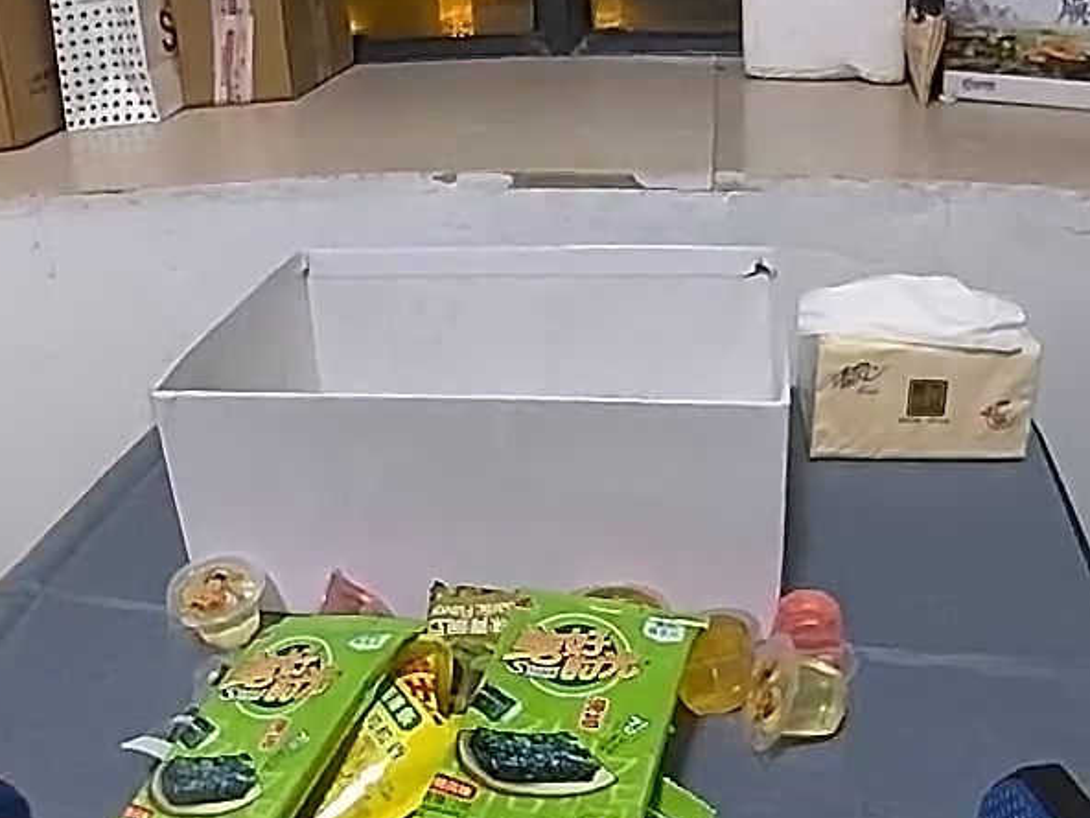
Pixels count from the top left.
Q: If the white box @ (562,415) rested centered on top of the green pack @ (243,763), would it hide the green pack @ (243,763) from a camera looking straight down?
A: Yes
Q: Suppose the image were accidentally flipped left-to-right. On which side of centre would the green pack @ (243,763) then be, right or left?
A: Right
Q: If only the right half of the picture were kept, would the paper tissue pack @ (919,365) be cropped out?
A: No
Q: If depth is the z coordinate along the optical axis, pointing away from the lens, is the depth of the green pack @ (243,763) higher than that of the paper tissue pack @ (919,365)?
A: No
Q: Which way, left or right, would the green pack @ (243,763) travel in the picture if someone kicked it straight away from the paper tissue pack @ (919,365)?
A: Left
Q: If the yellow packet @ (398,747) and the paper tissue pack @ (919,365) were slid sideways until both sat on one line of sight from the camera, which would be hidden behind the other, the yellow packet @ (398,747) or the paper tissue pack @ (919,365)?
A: The paper tissue pack
